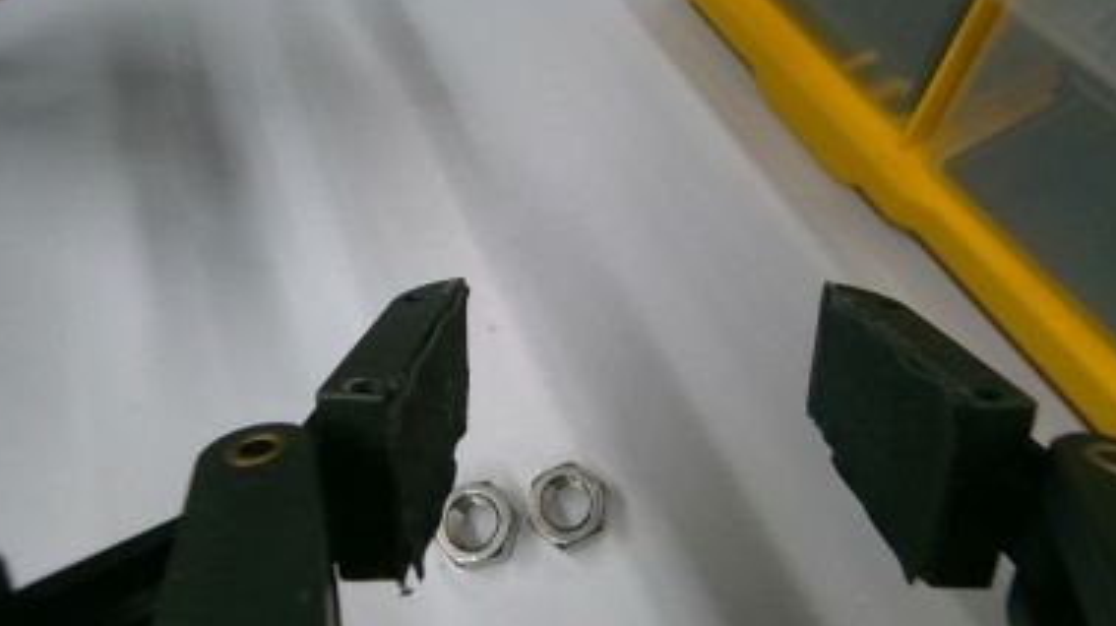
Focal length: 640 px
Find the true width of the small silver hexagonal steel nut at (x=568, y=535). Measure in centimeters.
2.2 cm
